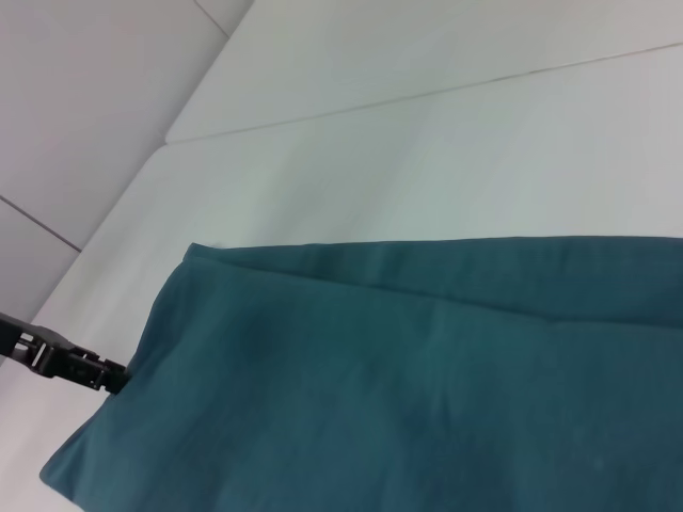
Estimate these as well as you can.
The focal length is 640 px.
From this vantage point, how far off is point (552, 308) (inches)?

Looks like 13 in.

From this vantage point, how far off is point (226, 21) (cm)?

Approximately 98 cm.

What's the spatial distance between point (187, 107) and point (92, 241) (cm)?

About 23 cm apart.

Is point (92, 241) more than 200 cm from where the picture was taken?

Nope

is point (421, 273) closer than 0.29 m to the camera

Nope

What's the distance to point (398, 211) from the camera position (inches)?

About 18 in from the camera.

